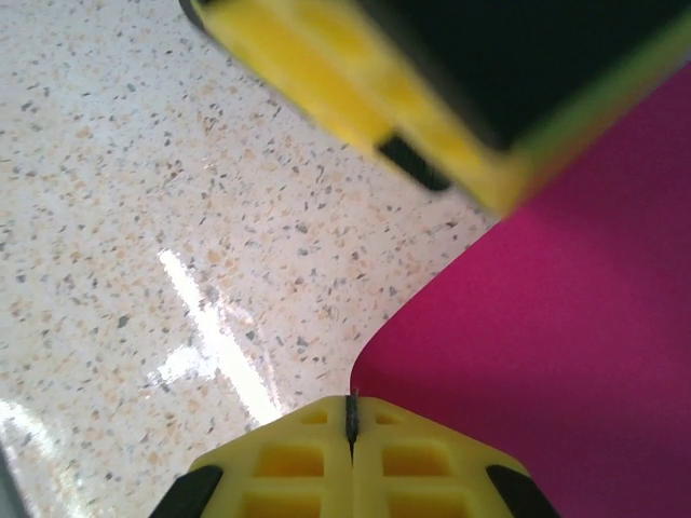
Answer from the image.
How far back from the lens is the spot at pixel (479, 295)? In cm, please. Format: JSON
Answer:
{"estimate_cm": 12}
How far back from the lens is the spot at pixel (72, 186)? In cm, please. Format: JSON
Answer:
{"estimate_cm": 16}
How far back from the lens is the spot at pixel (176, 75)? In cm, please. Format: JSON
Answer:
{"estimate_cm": 16}
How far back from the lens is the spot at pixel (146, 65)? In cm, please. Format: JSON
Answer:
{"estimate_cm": 16}
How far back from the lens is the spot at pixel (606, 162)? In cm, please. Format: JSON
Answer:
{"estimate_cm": 12}
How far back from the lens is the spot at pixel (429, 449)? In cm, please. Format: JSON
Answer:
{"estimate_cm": 7}
